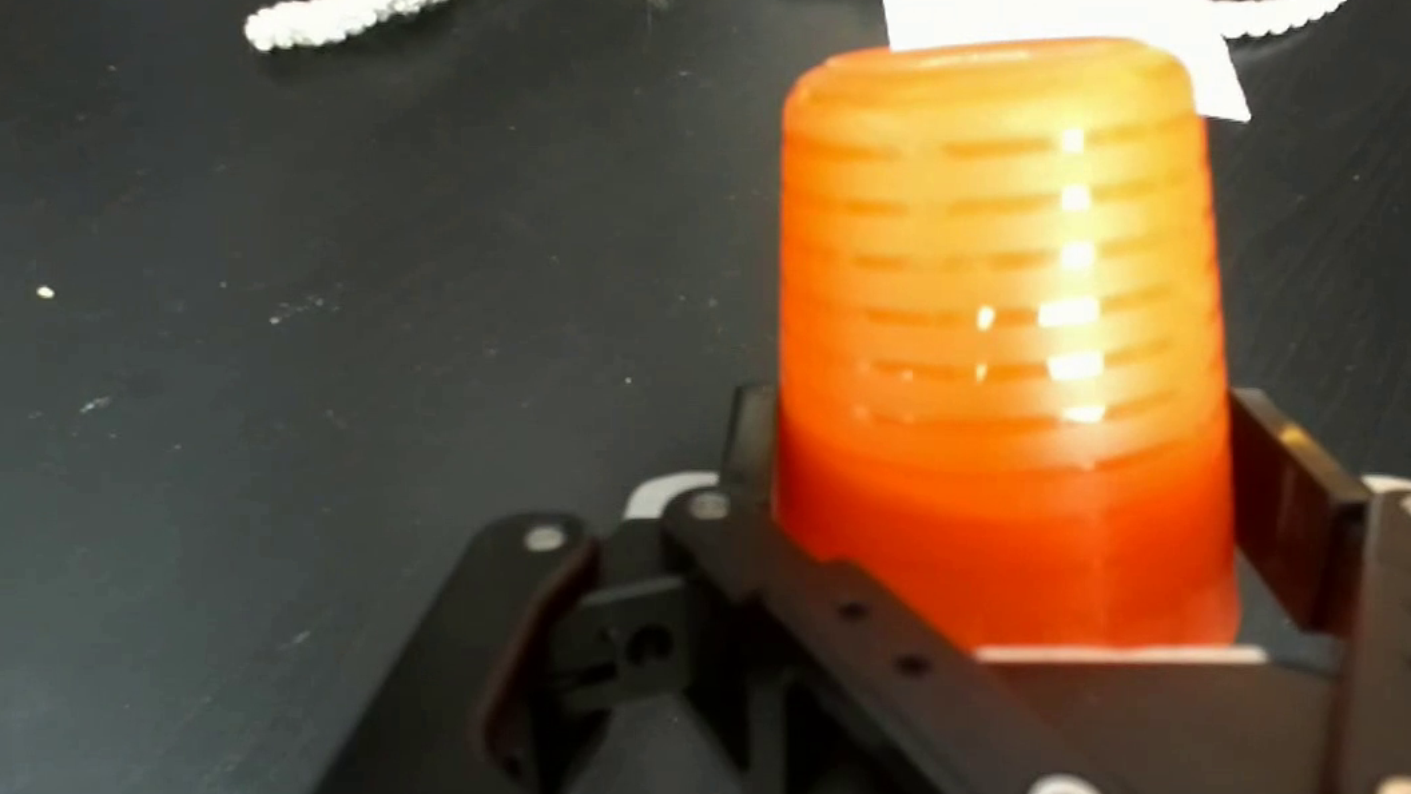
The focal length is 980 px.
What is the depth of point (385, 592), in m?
0.187
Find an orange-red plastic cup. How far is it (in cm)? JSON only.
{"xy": [1004, 431], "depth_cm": 12.6}
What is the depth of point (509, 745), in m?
0.086
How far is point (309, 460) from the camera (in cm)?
19.4
